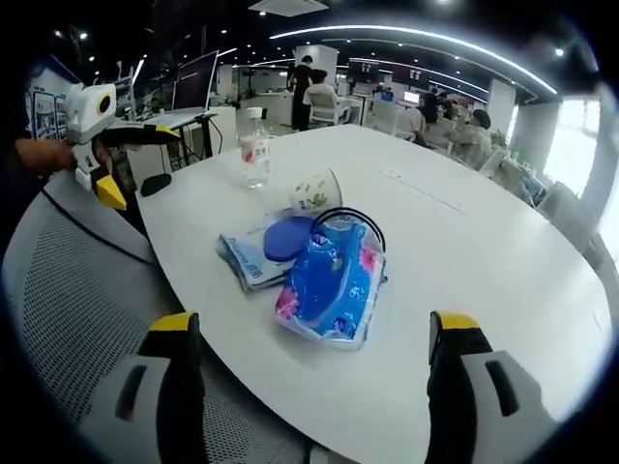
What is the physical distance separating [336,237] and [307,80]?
359.5cm

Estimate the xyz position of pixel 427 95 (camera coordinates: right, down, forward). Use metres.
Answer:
(1.695, -1.982, 2.215)

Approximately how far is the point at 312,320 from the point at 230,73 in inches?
235.48

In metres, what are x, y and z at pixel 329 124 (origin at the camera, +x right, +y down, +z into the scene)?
(0.241, -1.554, 2.774)

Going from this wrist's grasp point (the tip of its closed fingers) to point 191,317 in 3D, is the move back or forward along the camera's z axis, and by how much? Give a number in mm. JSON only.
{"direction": "back", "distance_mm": 41}

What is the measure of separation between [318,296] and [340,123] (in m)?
3.164

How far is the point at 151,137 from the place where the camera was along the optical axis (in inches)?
8.29

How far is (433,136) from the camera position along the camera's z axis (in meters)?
2.260

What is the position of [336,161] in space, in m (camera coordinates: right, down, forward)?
(0.070, -0.202, 0.599)

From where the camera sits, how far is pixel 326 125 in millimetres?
2803

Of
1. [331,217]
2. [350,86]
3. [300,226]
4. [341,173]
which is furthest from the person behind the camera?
[350,86]

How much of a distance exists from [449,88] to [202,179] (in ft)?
12.595

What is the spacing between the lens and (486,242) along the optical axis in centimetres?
35.5

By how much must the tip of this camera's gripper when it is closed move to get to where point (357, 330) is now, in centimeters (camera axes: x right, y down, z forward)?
(3.5, 5.2, 6.4)

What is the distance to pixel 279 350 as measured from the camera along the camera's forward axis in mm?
189

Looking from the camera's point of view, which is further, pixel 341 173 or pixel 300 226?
pixel 341 173

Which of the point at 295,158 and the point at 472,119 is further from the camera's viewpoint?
the point at 472,119

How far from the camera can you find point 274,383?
15.9cm

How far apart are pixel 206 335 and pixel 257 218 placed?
0.223 metres

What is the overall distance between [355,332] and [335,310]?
37mm

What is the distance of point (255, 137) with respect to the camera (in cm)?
37.2

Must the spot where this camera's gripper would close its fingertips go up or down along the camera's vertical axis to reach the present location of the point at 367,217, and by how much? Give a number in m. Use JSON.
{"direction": "up", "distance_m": 0.072}

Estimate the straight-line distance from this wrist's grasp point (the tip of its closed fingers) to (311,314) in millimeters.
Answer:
71

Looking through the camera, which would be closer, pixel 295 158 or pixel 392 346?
pixel 392 346

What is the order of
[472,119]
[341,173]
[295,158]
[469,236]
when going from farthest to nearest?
[472,119] → [295,158] → [341,173] → [469,236]

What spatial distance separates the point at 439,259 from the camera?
31.0 centimetres

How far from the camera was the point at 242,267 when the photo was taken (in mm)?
249
